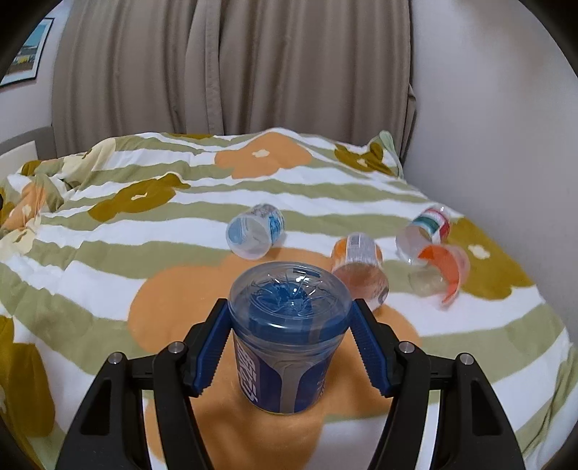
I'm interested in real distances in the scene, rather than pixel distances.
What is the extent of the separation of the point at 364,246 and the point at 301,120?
0.773m

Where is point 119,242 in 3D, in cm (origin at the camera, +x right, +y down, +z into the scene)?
(-26.5, -0.2, 27.0)

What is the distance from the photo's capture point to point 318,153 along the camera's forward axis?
64.2cm

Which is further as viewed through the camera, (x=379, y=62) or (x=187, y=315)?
(x=379, y=62)

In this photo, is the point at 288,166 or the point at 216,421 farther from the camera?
the point at 288,166

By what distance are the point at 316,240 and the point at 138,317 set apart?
0.245m

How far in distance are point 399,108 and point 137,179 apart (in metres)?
0.945

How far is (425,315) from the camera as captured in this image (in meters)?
0.200

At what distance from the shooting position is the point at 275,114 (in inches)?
32.00

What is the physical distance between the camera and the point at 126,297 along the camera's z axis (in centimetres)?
19.2

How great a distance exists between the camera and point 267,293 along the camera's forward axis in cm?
11.0

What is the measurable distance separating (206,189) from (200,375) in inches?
18.07

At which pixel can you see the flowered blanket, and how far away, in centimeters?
[180,253], 26.7 centimeters

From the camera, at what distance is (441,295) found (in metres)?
0.213

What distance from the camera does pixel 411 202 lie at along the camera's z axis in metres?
0.456

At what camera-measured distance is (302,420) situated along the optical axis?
0.118 meters

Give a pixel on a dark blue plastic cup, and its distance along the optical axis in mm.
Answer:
(285, 340), 87 mm

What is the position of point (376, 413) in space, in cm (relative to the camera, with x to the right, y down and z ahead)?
(6.3, 12.4, 11.9)

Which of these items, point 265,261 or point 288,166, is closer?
point 265,261
